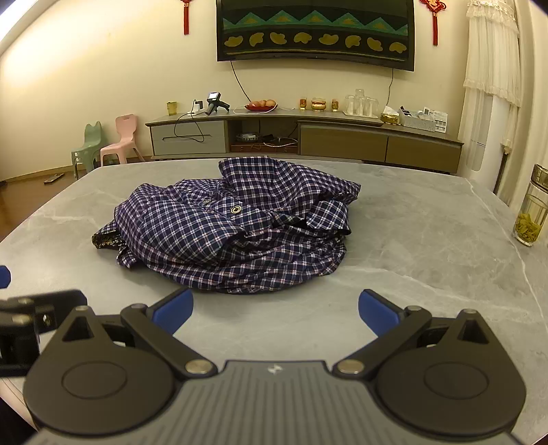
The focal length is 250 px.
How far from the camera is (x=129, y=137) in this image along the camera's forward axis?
213.1 centimetres

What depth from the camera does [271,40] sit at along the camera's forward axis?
144.8 cm

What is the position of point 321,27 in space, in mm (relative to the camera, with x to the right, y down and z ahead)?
(338, -1416, 1322)

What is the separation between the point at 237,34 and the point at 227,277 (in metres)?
1.909

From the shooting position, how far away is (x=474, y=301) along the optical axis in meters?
0.249

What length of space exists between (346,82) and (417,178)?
54.60 inches

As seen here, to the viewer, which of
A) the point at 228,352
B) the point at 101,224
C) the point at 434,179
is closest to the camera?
the point at 228,352

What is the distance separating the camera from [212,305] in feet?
0.923

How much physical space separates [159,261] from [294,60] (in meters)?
1.853

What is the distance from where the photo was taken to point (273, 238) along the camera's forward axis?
311 millimetres

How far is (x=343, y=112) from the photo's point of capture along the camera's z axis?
1.698 m

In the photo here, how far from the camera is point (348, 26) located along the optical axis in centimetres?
127.4

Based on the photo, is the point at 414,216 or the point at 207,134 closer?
the point at 414,216

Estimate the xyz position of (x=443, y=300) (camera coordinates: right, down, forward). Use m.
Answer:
(0.212, 0.082, 0.262)

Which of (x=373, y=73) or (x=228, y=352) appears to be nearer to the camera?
(x=228, y=352)

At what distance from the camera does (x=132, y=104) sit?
6.483 feet

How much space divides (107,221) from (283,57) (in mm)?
1688

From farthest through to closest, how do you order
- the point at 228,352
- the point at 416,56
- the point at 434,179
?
the point at 416,56 → the point at 434,179 → the point at 228,352

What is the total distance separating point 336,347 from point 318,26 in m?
1.899

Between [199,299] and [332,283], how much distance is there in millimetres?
161

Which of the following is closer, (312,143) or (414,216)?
(414,216)

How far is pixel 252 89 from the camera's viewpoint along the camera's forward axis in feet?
5.778

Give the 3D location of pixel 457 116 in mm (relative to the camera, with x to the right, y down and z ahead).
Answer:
(1441, -913, 1465)
